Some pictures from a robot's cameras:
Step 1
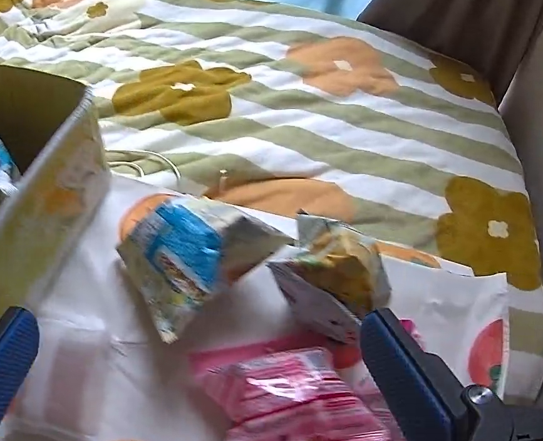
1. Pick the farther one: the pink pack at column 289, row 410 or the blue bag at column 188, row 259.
the blue bag
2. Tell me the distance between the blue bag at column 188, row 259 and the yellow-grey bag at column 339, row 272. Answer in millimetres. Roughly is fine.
~127 mm
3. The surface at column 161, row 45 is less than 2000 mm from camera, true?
yes
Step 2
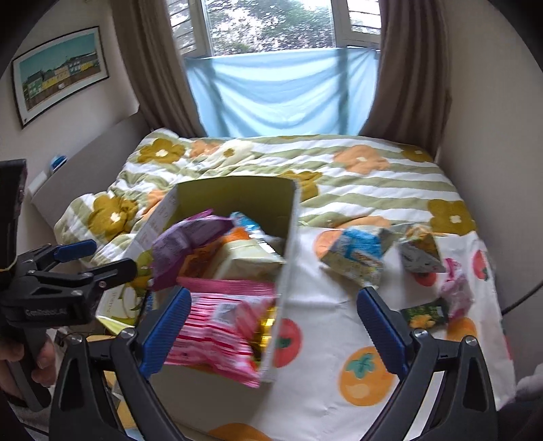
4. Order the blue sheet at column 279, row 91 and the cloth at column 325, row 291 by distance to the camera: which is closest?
the cloth
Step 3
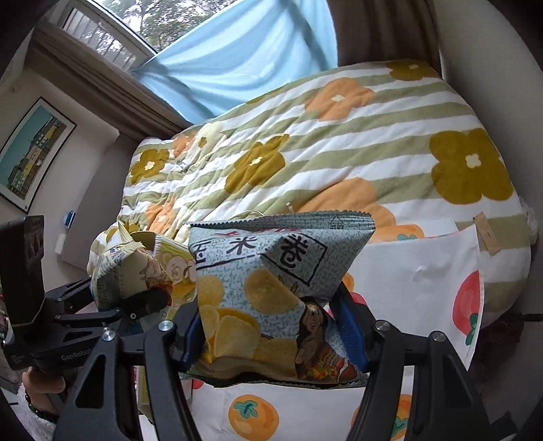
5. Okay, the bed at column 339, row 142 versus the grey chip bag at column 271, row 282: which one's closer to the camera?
the grey chip bag
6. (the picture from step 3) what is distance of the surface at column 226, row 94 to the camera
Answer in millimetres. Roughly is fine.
~1354 mm
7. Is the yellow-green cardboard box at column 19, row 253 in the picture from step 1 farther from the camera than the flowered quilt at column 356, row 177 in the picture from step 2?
no
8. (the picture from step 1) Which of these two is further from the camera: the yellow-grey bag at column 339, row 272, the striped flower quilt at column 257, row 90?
the striped flower quilt
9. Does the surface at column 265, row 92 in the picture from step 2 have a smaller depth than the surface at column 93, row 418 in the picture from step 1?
no
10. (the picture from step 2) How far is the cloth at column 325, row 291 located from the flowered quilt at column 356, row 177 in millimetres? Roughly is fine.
~777 mm
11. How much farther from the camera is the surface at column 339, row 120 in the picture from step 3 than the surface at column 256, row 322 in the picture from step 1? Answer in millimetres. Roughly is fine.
348 mm
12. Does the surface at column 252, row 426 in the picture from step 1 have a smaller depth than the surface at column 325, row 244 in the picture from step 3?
no
